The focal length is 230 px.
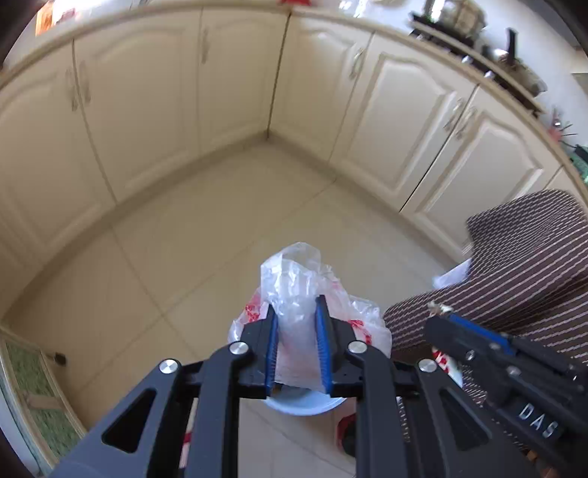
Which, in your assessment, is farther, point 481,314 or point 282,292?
point 481,314

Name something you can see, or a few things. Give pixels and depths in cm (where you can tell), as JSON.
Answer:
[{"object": "green mat", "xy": [27, 389]}, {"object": "brown striped cloth", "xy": [526, 264]}, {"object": "crumpled clear plastic bag", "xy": [294, 291]}, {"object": "tiled floor", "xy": [181, 256], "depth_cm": 74.1}]

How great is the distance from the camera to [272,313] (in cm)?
9.9

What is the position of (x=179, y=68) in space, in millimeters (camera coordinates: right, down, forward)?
(-387, -577, 552)

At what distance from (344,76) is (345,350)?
973 millimetres

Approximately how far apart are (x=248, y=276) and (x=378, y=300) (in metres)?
0.47

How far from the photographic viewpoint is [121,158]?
0.61 m

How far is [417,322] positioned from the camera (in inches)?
13.40

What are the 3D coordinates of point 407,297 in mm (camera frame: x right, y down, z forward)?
(449, 230, 821)

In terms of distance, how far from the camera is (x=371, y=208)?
1064mm

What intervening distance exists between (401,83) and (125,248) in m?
1.18

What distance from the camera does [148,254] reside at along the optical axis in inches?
28.18

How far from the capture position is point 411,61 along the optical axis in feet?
1.77

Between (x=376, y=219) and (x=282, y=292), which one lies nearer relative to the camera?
(x=282, y=292)

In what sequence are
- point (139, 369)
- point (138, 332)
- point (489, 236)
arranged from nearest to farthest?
point (489, 236) → point (139, 369) → point (138, 332)

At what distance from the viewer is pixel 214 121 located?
33.71 inches

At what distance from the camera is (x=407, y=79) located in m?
0.60

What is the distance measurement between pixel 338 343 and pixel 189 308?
26.94 inches
